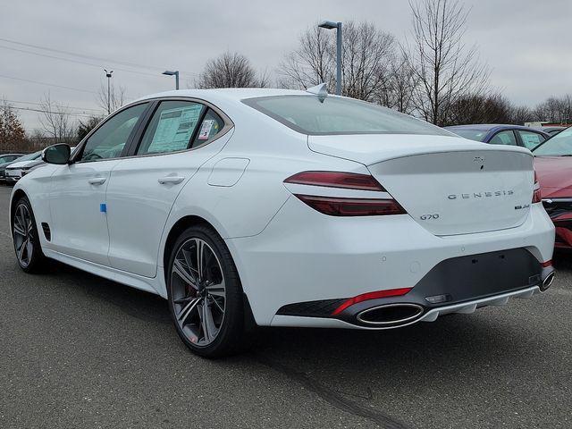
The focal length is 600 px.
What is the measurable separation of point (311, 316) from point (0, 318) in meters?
2.49

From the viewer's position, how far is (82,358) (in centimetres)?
326

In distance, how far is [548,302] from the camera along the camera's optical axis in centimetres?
430

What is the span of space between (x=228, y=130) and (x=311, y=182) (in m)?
0.85

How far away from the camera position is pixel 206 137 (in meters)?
3.47

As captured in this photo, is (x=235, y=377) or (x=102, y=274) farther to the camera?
(x=102, y=274)

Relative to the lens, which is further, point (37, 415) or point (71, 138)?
point (71, 138)

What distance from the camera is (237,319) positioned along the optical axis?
9.70ft

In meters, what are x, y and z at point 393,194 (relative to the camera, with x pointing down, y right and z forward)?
(-0.09, 0.48, 2.63)

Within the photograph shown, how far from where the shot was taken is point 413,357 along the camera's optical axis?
3180 millimetres

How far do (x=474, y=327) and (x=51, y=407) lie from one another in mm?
2449

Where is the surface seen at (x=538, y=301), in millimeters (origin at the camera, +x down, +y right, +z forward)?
(632, 1832, 4332)

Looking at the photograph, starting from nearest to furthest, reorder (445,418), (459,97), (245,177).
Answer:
1. (445,418)
2. (245,177)
3. (459,97)

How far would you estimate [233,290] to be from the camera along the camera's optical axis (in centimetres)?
291

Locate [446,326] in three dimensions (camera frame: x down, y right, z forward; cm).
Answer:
(70, 100, 372)

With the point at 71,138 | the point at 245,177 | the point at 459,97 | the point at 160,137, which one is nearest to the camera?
the point at 245,177

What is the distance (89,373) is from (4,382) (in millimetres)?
402

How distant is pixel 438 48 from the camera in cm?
1948

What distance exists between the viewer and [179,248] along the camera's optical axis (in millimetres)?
3312

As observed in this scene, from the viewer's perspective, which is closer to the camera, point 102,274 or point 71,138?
point 102,274

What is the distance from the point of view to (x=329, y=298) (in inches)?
102

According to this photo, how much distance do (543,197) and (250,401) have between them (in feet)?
11.8

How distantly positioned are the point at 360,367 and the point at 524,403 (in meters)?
0.80
